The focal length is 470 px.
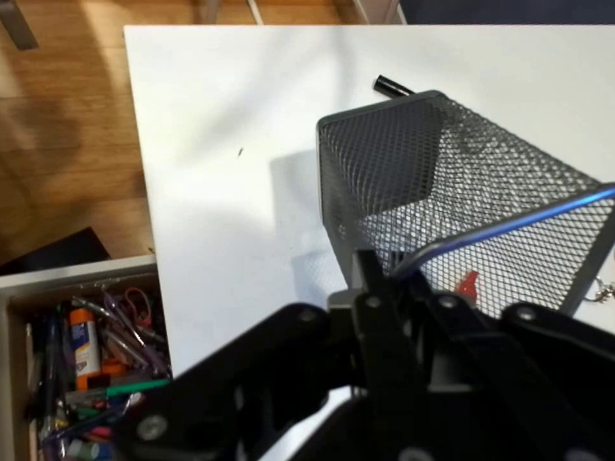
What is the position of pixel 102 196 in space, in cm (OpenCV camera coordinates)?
(-46.0, -7.7, 104.9)

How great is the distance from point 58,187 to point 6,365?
608mm

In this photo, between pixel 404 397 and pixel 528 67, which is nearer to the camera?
pixel 404 397

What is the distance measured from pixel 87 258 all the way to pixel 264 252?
0.679 metres

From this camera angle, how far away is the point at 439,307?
0.125 meters

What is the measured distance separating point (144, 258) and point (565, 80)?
0.475 m

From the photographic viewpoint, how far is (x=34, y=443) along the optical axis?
52.1cm

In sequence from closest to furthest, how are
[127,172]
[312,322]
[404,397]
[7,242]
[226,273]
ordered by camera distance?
1. [404,397]
2. [312,322]
3. [226,273]
4. [7,242]
5. [127,172]

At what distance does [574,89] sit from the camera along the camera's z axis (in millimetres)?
421

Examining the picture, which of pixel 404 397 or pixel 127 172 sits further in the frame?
pixel 127 172

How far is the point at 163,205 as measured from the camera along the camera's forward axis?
303 mm

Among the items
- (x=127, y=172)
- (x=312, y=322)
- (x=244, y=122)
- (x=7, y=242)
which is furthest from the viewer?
(x=127, y=172)

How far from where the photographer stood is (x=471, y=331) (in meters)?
0.110

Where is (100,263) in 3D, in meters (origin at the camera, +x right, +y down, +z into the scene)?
(-0.242, 0.039, 0.545)

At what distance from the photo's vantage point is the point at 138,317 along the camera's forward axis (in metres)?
0.591

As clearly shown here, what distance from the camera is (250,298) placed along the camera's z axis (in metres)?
0.297

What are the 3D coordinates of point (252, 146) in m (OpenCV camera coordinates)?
(-0.039, -0.059, 0.330)

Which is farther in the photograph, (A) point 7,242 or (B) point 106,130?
(B) point 106,130

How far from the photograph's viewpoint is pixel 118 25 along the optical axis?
1212 millimetres

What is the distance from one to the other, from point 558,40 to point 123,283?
0.534 metres

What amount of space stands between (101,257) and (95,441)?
436 millimetres

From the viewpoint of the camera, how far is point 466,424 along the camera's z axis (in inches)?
3.43

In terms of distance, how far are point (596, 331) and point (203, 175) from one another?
25.2cm
